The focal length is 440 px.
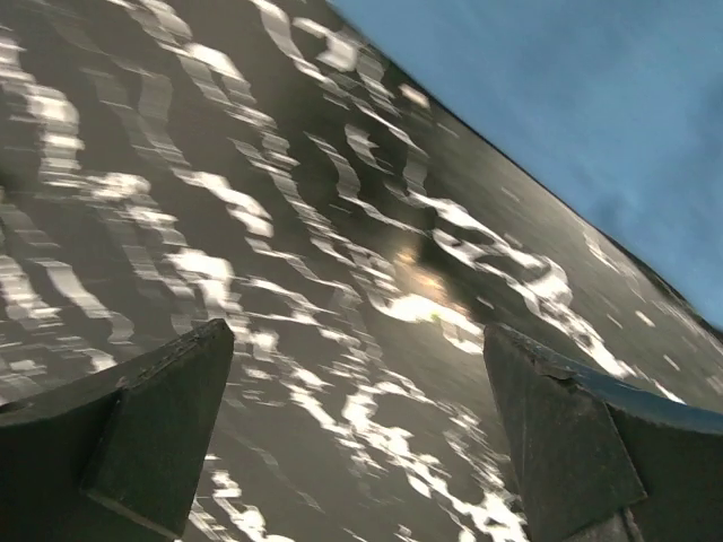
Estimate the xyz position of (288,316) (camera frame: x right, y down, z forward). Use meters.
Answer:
(-0.049, 0.027, 0.292)

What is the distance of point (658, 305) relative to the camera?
23.9cm

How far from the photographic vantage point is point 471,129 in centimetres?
23.9

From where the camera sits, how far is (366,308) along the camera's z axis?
0.278 metres

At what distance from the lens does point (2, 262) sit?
338 mm

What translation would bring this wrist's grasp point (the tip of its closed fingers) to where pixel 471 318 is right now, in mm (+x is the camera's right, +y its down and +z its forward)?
(67, 7, 115)

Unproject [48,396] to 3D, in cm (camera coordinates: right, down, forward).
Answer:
(-5.9, 2.3, 8.2)

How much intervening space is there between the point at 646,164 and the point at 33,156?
38.9 cm

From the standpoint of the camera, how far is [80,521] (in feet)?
0.237

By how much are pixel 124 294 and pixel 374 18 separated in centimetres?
25.0

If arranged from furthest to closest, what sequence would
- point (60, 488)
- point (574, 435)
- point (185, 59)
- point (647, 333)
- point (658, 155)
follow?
point (185, 59) → point (647, 333) → point (658, 155) → point (574, 435) → point (60, 488)

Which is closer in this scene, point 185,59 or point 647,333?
point 647,333

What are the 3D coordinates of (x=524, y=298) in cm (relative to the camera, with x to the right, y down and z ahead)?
(9.3, 1.4, 25.4)

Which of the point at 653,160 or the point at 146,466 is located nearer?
the point at 146,466

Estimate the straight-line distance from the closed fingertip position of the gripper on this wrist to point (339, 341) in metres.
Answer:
0.142

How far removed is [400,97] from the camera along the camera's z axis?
0.801ft

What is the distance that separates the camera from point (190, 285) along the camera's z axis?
30.4 cm

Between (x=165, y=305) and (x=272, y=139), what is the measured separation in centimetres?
14.3

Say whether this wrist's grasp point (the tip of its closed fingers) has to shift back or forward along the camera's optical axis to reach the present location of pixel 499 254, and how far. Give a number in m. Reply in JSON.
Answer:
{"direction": "forward", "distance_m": 0.103}

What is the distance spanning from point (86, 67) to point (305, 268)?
194 millimetres

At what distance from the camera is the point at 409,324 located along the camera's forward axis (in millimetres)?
274

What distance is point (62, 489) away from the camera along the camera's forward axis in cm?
6.6

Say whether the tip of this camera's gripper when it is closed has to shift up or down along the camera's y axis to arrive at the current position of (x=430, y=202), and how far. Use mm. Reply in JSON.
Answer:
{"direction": "up", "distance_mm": 61}

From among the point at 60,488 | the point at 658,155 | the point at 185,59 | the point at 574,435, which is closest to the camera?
the point at 60,488

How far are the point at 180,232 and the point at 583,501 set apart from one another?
0.279 metres

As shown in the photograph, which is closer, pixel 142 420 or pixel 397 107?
pixel 142 420

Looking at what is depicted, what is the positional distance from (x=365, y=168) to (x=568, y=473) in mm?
201
